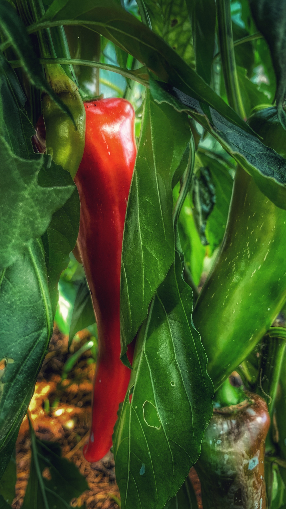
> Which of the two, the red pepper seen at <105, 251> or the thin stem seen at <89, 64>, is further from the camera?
the red pepper
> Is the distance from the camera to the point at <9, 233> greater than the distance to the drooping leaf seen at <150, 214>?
no
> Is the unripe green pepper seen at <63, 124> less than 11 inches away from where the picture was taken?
yes
